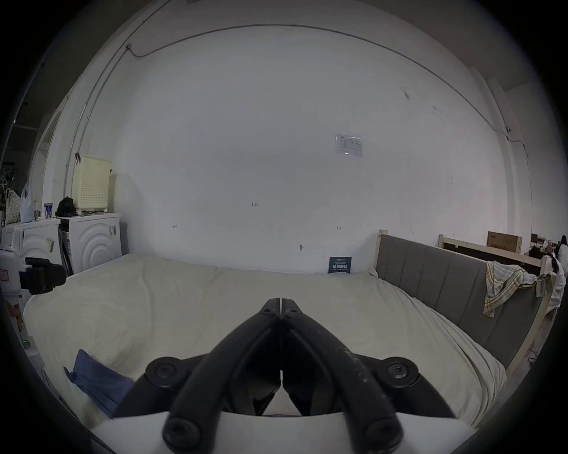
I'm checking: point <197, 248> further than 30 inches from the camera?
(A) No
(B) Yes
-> (B)
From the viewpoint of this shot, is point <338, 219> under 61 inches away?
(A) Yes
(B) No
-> (A)
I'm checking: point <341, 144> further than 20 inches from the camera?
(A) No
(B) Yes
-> (B)
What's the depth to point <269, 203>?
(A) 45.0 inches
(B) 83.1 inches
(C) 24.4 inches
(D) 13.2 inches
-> (A)
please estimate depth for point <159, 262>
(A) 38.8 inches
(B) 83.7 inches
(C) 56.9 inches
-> (A)
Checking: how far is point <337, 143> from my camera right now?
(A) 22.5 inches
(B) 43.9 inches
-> (B)
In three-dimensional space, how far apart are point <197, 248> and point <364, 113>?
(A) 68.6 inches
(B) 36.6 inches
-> (A)
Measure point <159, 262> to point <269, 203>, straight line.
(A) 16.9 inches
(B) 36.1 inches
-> (B)
